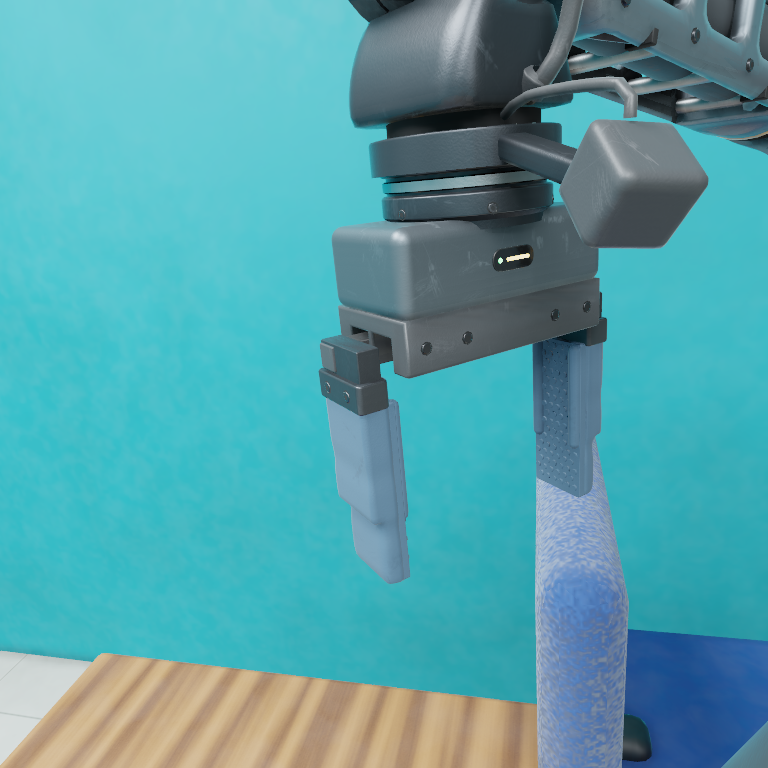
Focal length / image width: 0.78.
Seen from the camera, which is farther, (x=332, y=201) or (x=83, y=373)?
(x=83, y=373)

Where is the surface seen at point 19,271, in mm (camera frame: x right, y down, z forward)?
(-826, -255, 1379)

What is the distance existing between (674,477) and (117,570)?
4.548 feet

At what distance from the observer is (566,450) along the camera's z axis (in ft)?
0.933

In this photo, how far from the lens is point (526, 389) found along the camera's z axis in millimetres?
1193

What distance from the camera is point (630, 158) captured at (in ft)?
0.455

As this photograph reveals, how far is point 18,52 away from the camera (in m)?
1.207

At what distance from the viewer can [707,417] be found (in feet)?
3.706

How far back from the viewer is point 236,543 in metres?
1.496

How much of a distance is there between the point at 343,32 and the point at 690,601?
1292 mm

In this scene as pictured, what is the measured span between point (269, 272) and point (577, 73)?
1009mm

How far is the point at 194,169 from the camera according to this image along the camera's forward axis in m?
1.202

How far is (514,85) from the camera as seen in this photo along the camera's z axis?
7.49 inches

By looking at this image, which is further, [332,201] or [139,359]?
[139,359]

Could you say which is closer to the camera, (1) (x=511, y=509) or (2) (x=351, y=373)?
(2) (x=351, y=373)

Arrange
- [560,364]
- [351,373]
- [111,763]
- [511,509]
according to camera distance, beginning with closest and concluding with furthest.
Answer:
[351,373] < [560,364] < [111,763] < [511,509]

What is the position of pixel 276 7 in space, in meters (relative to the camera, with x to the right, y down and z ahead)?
(-0.189, -0.661, 1.069)

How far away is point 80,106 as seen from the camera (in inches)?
47.81

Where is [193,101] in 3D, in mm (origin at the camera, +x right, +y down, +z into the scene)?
(-363, -538, 1158)

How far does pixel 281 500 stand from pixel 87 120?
0.899 meters

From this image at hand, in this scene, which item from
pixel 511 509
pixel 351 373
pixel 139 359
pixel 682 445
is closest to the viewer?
pixel 351 373

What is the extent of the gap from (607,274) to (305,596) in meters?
1.020

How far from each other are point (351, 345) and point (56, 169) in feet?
4.358
